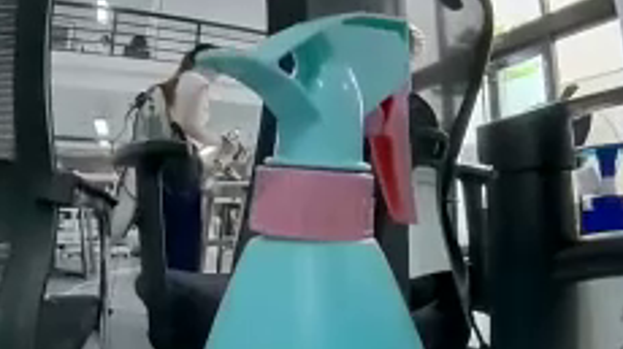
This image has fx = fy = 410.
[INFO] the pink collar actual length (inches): 1.0
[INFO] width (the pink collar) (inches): 0.6
